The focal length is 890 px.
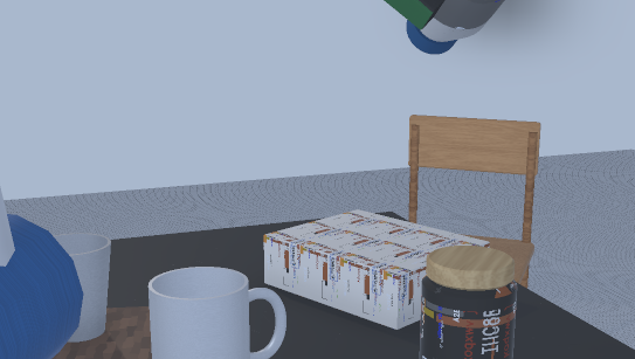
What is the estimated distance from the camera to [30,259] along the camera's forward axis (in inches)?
21.83

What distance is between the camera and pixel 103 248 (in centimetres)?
87.5

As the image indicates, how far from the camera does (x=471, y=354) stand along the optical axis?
643mm

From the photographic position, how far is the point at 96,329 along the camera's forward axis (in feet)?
2.93

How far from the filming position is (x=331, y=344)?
87.9cm

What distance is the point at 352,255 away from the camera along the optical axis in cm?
96.1

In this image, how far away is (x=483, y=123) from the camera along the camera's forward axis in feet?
9.25
